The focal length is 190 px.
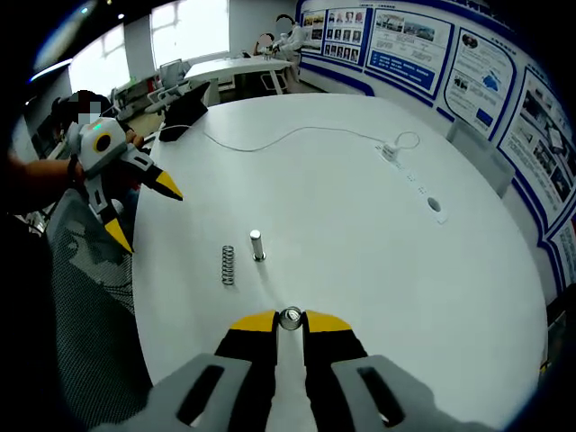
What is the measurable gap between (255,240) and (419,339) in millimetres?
266

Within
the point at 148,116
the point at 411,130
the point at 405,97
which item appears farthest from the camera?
the point at 148,116

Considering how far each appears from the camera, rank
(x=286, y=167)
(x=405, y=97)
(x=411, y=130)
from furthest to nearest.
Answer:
(x=405, y=97)
(x=411, y=130)
(x=286, y=167)

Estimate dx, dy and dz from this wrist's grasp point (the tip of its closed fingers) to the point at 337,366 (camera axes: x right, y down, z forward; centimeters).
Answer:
(1.2, -1.2, -7.5)

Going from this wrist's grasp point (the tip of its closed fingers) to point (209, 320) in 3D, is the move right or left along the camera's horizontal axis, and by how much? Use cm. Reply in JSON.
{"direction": "left", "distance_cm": 10.5}

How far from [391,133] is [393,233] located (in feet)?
1.389

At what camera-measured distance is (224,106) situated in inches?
22.63

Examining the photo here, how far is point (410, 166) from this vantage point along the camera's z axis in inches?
16.37

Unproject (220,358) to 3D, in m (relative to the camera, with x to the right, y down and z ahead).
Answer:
(-0.025, 0.049, 0.052)

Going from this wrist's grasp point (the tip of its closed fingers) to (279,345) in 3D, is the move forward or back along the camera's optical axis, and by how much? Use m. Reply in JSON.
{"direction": "forward", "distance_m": 0.061}

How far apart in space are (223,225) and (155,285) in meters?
0.143

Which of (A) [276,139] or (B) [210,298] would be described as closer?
(B) [210,298]

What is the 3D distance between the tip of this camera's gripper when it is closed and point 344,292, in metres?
0.125

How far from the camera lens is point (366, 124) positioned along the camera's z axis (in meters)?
0.537

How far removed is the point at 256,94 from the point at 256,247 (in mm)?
2488

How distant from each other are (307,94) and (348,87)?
7.993 feet

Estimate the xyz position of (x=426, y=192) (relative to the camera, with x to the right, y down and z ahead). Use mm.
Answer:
(316, -70, 362)

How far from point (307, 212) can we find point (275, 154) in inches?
6.64

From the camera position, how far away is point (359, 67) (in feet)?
6.385

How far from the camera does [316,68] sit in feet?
9.136

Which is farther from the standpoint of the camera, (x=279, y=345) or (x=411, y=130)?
(x=411, y=130)

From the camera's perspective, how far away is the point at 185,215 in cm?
28.5

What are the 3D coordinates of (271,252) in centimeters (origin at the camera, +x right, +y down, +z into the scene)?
(-2.7, 4.2, 25.8)

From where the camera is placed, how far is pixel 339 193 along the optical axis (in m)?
0.331

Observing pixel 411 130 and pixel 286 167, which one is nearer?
pixel 286 167

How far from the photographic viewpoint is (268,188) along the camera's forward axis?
329 millimetres

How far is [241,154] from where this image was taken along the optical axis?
0.386 meters
